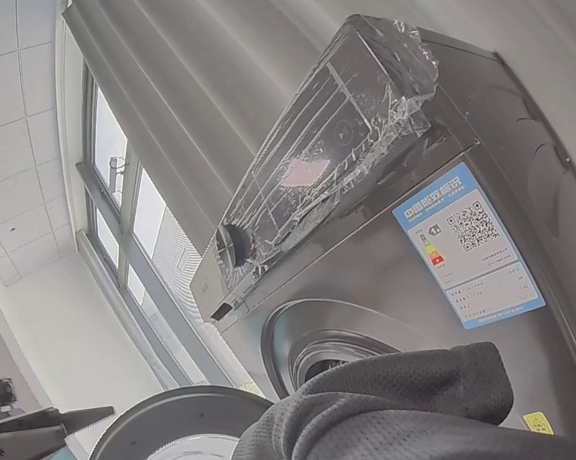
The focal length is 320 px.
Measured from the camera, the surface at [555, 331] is 168 mm away.
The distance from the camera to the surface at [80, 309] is 3567 mm.
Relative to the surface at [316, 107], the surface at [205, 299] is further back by 332 mm.
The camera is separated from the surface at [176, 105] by 1127 mm.
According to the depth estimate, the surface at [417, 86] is 193 mm from the camera.
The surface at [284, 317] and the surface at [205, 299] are 219 mm apart.
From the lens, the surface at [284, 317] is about 427 mm away.
